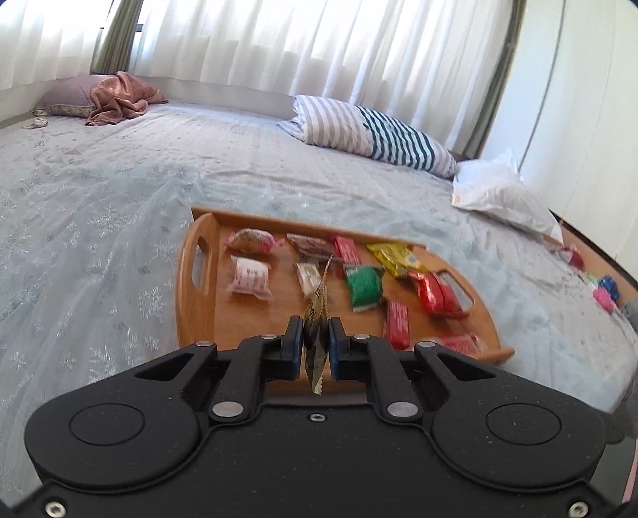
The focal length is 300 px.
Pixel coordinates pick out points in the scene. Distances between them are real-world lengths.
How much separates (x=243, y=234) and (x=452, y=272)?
0.300 metres

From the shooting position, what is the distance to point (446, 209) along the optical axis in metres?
0.920

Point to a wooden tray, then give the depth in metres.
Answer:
(195, 303), 0.226 metres

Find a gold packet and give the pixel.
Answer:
(316,311)

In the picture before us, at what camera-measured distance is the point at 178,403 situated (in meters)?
0.057

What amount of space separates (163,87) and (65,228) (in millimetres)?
1504

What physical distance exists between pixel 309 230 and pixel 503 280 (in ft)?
1.397

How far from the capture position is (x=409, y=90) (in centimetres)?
158.9

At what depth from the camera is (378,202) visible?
2.195ft

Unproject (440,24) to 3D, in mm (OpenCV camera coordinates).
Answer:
(775, -1425, 1342)

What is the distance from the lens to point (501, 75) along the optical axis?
1.483 m

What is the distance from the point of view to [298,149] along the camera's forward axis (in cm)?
99.9

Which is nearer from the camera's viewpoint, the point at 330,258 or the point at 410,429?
the point at 410,429

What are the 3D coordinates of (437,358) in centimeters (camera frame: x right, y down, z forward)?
(3.8, 3.4, 8.5)

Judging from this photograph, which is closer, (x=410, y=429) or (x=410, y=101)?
(x=410, y=429)

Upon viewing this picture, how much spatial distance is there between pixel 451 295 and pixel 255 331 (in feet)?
0.777

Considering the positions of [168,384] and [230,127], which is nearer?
[168,384]

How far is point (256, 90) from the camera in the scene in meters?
1.465

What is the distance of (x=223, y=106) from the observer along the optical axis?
148.0 centimetres
